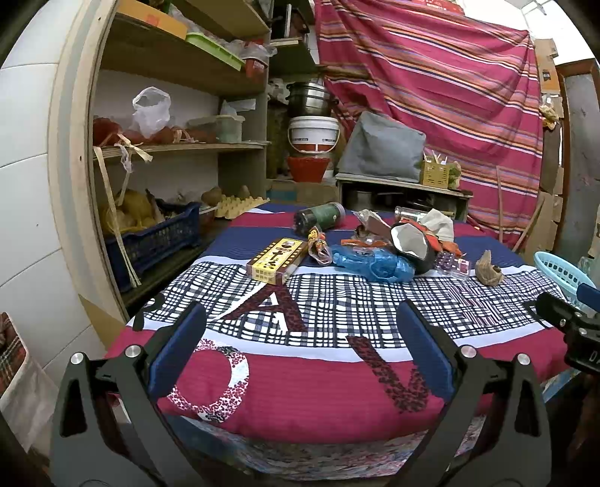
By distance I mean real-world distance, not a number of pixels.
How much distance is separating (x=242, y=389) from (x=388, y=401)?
4.80 inches

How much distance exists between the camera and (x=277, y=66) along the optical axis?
116.0cm

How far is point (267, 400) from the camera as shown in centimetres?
15.1

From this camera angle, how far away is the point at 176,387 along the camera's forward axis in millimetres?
149

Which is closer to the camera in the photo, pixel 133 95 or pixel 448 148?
pixel 133 95

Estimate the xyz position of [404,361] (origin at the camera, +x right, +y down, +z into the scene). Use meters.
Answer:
(0.102, 0.120, 0.187)

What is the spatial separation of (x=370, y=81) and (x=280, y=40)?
68.7cm

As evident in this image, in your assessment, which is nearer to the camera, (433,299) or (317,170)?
(433,299)

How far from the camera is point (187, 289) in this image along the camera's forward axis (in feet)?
0.95

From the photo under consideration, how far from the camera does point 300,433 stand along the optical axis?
0.13 meters

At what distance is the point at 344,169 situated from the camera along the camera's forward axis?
1.32 meters

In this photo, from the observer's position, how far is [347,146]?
4.197 feet

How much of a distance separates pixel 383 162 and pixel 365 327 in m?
1.12

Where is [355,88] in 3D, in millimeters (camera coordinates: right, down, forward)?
(364, -987, 1261)

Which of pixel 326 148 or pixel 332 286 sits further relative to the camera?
pixel 326 148

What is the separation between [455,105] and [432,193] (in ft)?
2.36

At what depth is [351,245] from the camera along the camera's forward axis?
34.6 centimetres

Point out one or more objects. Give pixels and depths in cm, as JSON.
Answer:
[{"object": "brown crumpled scrap", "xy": [487, 269], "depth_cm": 28.6}, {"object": "black-and-white pouch", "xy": [410, 244], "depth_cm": 31.7}, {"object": "table", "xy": [318, 390], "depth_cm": 16.3}, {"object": "blue plastic bag", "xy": [369, 264], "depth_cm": 31.9}, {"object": "dark jar", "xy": [318, 218], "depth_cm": 49.4}, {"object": "yellow box", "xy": [275, 259], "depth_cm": 34.6}]
